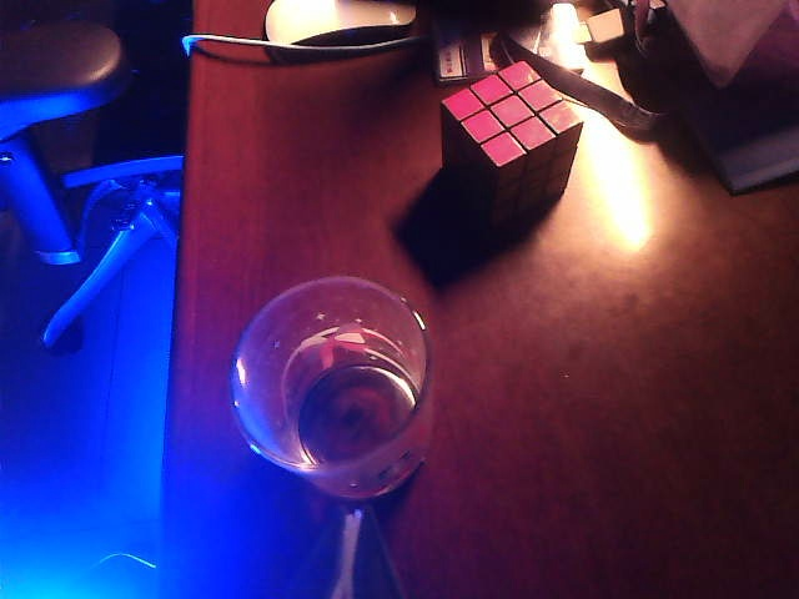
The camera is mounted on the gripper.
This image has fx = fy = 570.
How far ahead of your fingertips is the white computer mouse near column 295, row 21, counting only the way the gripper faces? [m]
0.407
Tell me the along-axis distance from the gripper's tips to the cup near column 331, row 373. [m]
0.169
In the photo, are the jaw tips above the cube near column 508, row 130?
no
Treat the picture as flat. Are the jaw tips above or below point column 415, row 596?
above
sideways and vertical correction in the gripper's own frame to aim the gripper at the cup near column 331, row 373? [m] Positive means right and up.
[-0.034, -0.107]
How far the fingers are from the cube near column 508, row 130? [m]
0.258
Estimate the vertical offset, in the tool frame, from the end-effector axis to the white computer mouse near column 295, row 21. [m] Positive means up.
+0.035
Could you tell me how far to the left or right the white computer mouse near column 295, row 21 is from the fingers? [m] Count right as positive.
-0.083
